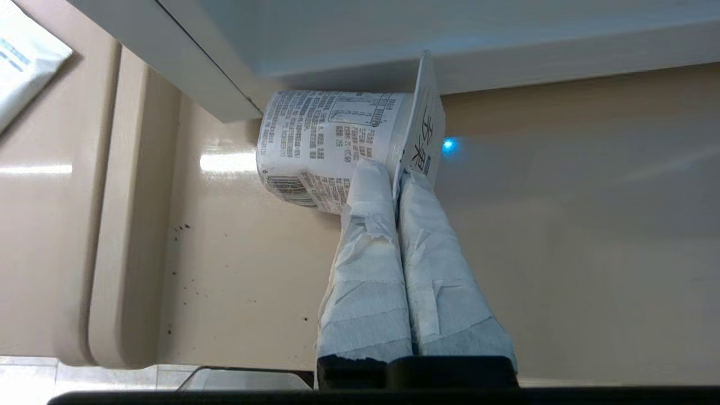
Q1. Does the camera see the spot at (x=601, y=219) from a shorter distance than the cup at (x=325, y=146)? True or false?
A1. false

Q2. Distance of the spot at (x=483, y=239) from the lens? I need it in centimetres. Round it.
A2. The camera is 17 cm from the spot at (x=483, y=239).

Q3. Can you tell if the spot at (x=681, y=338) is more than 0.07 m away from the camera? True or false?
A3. true

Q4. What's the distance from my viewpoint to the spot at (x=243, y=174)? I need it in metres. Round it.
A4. Its depth is about 0.19 m.

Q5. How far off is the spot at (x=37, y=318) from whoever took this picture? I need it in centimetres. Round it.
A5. Close to 19 cm.

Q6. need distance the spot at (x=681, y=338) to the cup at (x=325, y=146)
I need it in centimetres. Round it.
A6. approx 17 cm

